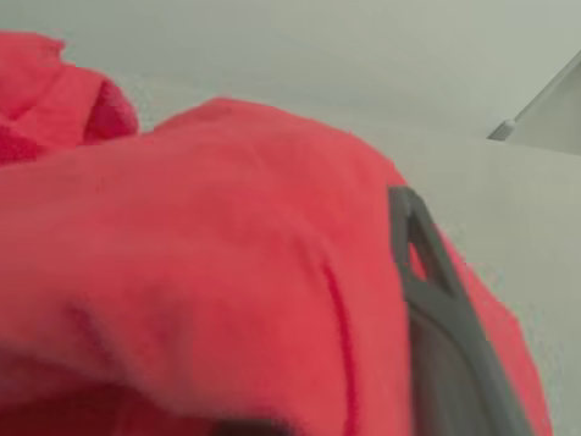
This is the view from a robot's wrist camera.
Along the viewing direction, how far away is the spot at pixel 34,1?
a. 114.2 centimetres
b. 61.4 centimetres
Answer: b. 61.4 centimetres
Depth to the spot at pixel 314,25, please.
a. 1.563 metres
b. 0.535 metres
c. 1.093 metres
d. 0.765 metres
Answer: d. 0.765 metres
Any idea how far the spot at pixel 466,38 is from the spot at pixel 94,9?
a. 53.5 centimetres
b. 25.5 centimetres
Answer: a. 53.5 centimetres
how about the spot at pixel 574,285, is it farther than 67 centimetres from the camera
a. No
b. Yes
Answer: a. No
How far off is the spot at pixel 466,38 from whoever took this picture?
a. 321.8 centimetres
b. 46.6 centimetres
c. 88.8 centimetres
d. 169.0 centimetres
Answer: c. 88.8 centimetres
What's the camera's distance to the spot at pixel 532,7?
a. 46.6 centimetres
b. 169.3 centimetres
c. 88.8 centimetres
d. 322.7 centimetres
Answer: c. 88.8 centimetres
